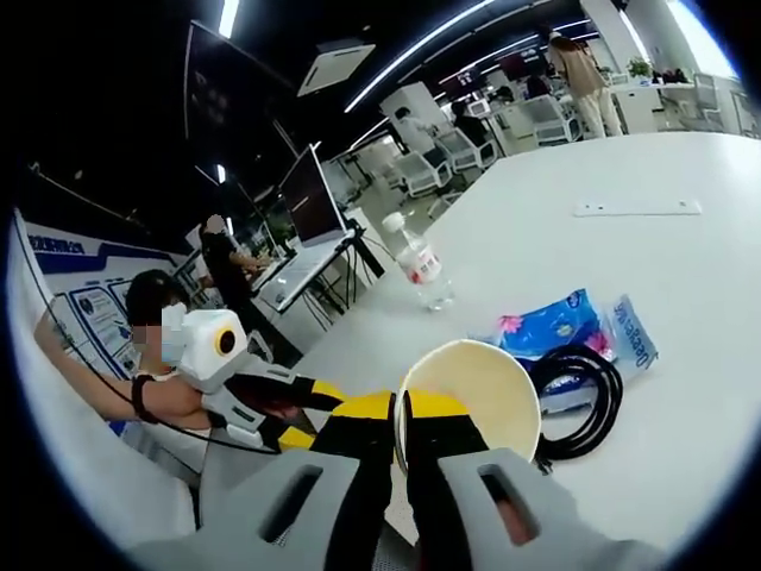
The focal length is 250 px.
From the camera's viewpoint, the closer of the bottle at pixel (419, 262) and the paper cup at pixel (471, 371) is the paper cup.
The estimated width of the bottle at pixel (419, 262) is 0.054 meters.
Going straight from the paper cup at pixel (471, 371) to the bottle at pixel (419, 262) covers 0.269 meters.
